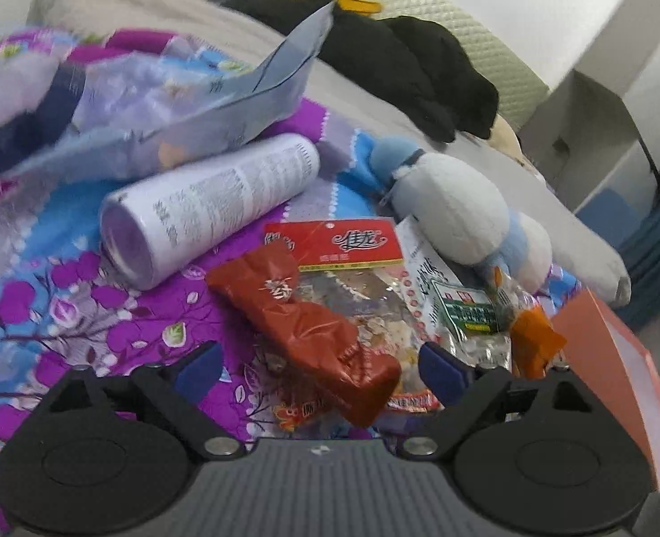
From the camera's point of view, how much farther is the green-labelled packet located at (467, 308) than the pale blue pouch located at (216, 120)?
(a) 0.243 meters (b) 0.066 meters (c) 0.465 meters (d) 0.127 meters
d

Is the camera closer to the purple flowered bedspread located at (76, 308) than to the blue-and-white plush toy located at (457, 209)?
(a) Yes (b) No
a

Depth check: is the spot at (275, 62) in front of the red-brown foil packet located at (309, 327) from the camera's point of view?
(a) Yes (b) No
b

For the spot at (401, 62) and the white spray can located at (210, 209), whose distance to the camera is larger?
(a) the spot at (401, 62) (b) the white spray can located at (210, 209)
a

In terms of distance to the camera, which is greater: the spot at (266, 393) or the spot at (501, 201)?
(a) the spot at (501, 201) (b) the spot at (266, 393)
a

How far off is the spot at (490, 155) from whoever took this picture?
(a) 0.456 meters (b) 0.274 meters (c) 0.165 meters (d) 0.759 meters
d

